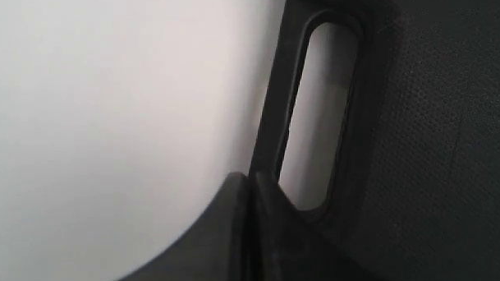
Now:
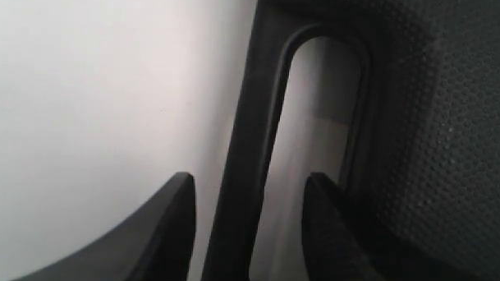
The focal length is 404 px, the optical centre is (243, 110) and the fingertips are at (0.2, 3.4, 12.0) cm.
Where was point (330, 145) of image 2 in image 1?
[337, 103]
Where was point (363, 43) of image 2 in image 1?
[358, 21]
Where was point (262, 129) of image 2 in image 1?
[289, 80]
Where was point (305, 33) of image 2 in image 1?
[320, 15]
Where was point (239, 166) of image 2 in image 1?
[273, 104]
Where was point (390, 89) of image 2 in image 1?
[374, 49]
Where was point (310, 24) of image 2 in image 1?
[323, 9]
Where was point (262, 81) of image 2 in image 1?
[289, 47]
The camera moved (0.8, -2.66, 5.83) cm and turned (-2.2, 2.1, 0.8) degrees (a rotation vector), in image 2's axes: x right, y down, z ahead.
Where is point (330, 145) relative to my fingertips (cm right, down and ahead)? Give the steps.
Same point in image 1: (337, 103)
Lens distortion: small
With the camera's turn undone = (337, 103) rotated by (2.2, -2.1, -0.8) degrees = (321, 86)
Shift in y = 86 - 145 = -59 px
Pixels from centre = 86 - 110 = -24 px
Depth = (focal length · move down - pixels from centre · move ahead) / shift = (404 · (-2.66) - (-24) · 5.83) / (-59) = (-1074.64 - (-139.92)) / (-59) = -934.72 / (-59) = 15.8 cm
Right of the camera = (x - centre x) · depth / focal length = (330 - 243) · 15.8 / 404 = 3.4 cm
Down from the camera = (y - centre y) · depth / focal length = (145 - 110) · 15.8 / 404 = 1.4 cm
From the fingertips = (right, down, depth) - fingertips = (3.4, 1.4, 15.8) - (0.2, 3.4, 12.0) = (3.2, -2.0, 3.8) cm
Is that point where the fingertips would close? no
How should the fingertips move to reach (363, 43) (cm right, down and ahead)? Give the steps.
Same point in image 1: (358, 21)
Lens distortion: small
With the camera's turn undone = (358, 21) rotated by (2.2, -2.1, -0.8) degrees = (342, 4)
Shift in y = 4 - 43 = -39 px
Pixels from centre = 4 - 110 = -106 px
Depth = (focal length · move down - pixels from centre · move ahead) / shift = (404 · (-2.66) - (-106) · 5.83) / (-39) = (-1074.64 - (-617.98)) / (-39) = -456.66 / (-39) = 11.7 cm
Right of the camera = (x - centre x) · depth / focal length = (363 - 243) · 11.7 / 404 = 3.5 cm
Down from the camera = (y - centre y) · depth / focal length = (43 - 110) · 11.7 / 404 = -1.9 cm
From the fingertips = (right, down, depth) - fingertips = (3.5, -1.9, 11.7) - (0.2, 3.4, 12.0) = (3.3, -5.3, -0.3) cm
Is that point where the fingertips would close? no
